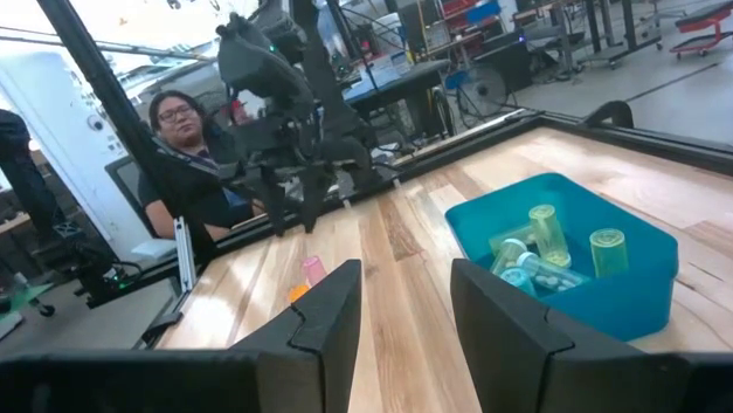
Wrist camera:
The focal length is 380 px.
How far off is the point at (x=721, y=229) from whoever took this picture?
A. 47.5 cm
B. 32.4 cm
B.
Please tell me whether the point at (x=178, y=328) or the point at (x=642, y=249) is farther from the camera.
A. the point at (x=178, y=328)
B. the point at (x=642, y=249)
A.
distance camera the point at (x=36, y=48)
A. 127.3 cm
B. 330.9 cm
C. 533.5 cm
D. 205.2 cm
B.
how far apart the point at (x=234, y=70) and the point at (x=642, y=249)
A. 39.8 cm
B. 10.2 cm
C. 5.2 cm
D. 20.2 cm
A.
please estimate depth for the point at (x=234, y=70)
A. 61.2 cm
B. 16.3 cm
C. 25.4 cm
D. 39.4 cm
D.
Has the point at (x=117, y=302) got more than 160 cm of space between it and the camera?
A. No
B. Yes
A.
